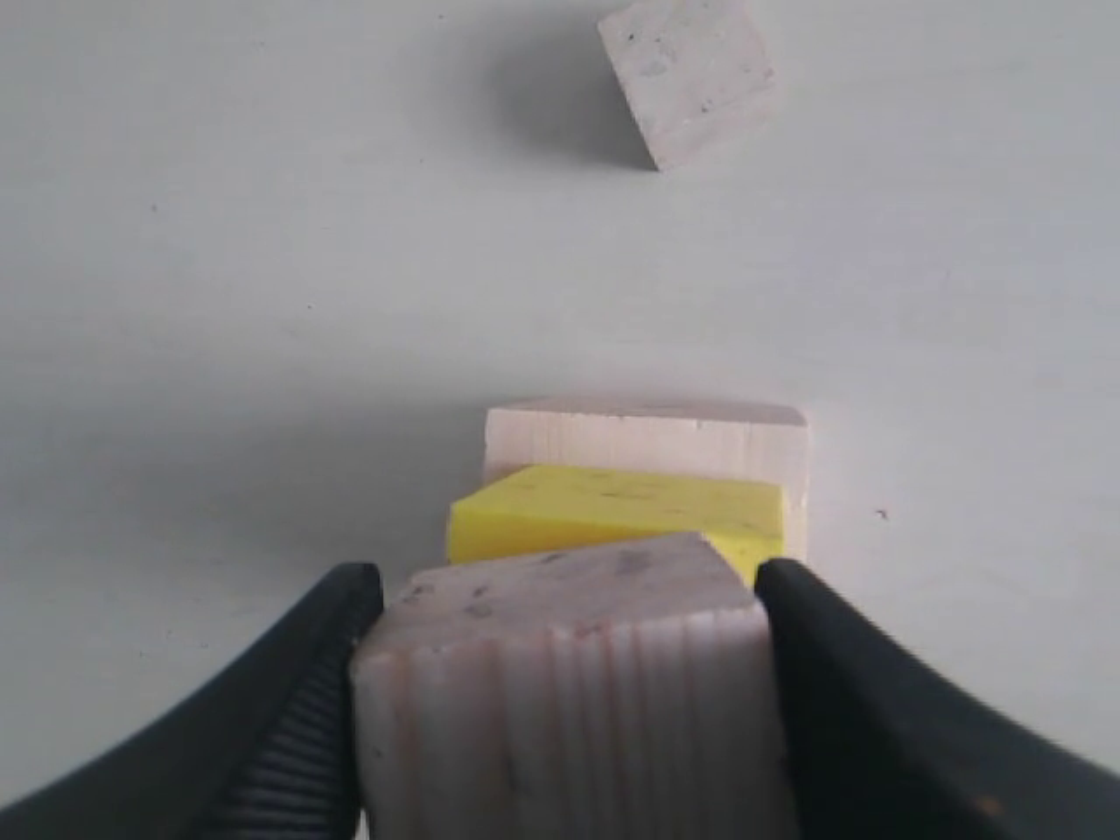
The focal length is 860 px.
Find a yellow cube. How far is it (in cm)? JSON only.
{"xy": [546, 508], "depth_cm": 16.3}
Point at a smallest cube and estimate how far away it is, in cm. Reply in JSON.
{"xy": [690, 60], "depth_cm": 24.3}
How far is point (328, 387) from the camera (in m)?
0.32
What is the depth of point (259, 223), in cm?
32.3
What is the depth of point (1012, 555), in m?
0.27
